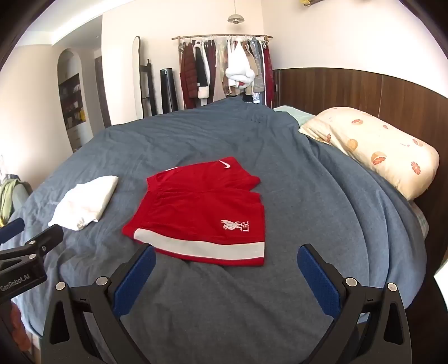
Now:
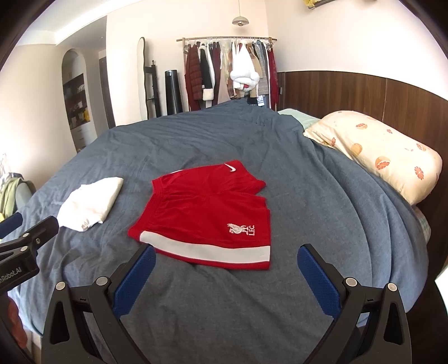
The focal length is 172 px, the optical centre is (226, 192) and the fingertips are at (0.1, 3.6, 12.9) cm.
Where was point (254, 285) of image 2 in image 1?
[248, 282]
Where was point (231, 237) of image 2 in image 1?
[225, 233]
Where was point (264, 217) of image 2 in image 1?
[259, 213]
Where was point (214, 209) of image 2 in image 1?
[208, 206]
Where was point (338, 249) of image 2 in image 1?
[333, 245]
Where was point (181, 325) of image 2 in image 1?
[176, 323]
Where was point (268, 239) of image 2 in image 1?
[262, 235]
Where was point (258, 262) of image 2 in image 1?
[253, 258]
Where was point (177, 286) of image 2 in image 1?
[171, 283]
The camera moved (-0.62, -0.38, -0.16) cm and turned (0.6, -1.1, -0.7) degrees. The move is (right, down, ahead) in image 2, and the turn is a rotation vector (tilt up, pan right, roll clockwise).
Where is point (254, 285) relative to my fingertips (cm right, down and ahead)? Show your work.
Same point in image 1: (248, 282)
Lens distortion: too large to triangulate
Depth by eye ≈ 22.4 cm
Right of the camera ≈ 4.2 cm
Down from the camera ≈ 13.7 cm
From the fingertips = (right, down, depth) - fingertips = (4.2, 13.7, 22.4) - (0.1, 3.6, 12.9) = (4.1, 10.1, 9.5) cm
Would the fingertips close on that exact spot? no
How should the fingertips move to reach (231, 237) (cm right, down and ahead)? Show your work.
Same point in image 1: (225, 233)
Lens distortion: small
Corrected for the turn = (225, 233) rotated by (-0.6, 1.1, 0.7) degrees = (228, 235)
Shift in x = 228 - 231 = -3 px, too small to triangulate
Depth by eye ≈ 30.3 cm
Right of the camera ≈ 1.0 cm
Down from the camera ≈ 8.1 cm
From the fingertips = (right, down, depth) - fingertips = (1.0, 8.1, 30.3) - (0.1, 3.6, 12.9) = (0.9, 4.5, 17.4) cm
Would the fingertips close on that exact spot? no
